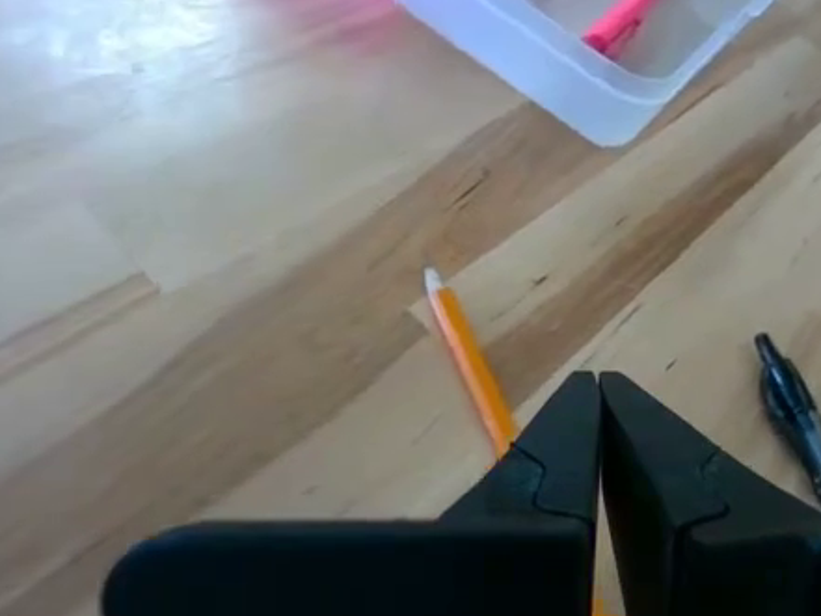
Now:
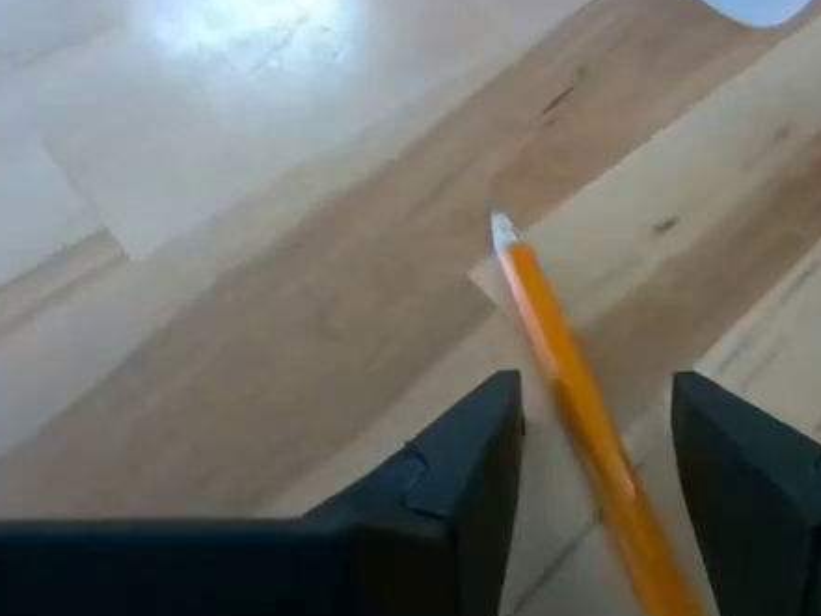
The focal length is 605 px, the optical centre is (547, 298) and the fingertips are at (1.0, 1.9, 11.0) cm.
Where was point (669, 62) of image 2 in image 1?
[546, 168]
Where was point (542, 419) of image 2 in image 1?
[458, 405]
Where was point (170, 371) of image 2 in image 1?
[198, 372]
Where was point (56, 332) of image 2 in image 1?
[109, 344]
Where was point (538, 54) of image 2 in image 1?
[455, 158]
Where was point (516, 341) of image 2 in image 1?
[441, 354]
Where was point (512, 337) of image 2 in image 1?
[439, 351]
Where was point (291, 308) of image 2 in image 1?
[285, 329]
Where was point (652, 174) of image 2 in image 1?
[532, 245]
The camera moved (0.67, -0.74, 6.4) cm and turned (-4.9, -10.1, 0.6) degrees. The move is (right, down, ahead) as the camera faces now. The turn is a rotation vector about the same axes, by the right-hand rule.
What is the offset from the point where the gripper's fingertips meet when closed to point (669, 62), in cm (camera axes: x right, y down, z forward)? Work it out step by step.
Same point in image 1: (546, 168)
Lens distortion: small
Corrected for the turn = (546, 168) rotated by (4.9, 10.1, -0.6) degrees = (653, 110)
Shift in y = 110 - 62 = 48 px
Pixels from centre = 110 - 298 = -188 px
Depth = (focal length * move down - pixels from centre * move ahead) / shift = (605 * (-0.74) - (-188) * 6.4) / 48 = (-447.7 - (-1203.2)) / 48 = 755.5 / 48 = 15.7 cm
Right of the camera = (x - centre x) * depth / focal length = (669 - 547) * 15.7 / 605 = 3.2 cm
Down from the camera = (y - centre y) * depth / focal length = (62 - 298) * 15.7 / 605 = -6.1 cm
From the fingertips = (right, down, depth) - fingertips = (3.2, -6.1, 15.7) - (1.0, 1.9, 11.0) = (2.2, -8.0, 4.7) cm
Between the fingers? no
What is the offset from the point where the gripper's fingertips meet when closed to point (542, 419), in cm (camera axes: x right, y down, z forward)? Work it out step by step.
Same point in image 1: (458, 405)
Lens distortion: small
Corrected for the turn = (458, 405) rotated by (4.9, 10.1, -0.6) degrees = (567, 352)
Shift in y = 352 - 419 = -67 px
Pixels from centre = 352 - 298 = 54 px
Depth = (focal length * move down - pixels from centre * move ahead) / shift = (605 * (-0.74) - 54 * 6.4) / (-67) = (-447.7 - 345.6) / (-67) = -793.3 / (-67) = 11.8 cm
Right of the camera = (x - centre x) * depth / focal length = (542 - 547) * 11.8 / 605 = -0.1 cm
Down from the camera = (y - centre y) * depth / focal length = (419 - 298) * 11.8 / 605 = 2.4 cm
From the fingertips = (right, down, depth) - fingertips = (-0.1, 2.4, 11.8) - (1.0, 1.9, 11.0) = (-1.1, 0.5, 0.8) cm
Between the fingers? maybe
